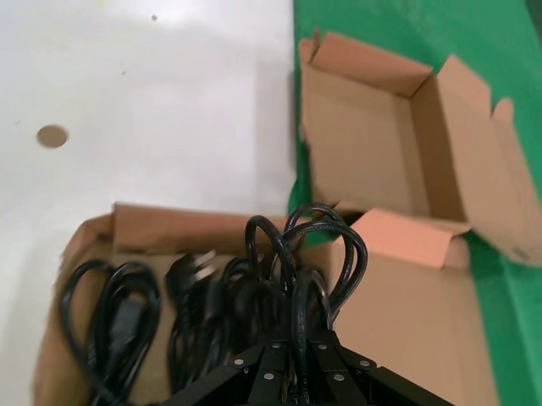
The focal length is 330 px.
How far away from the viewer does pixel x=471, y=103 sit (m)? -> 0.531 m
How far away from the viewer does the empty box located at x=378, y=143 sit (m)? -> 0.458 m
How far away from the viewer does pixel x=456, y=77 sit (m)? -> 0.503 m
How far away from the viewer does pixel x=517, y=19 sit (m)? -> 0.743 m
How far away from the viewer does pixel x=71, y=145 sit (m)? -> 0.329 m
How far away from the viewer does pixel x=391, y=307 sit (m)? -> 0.358 m
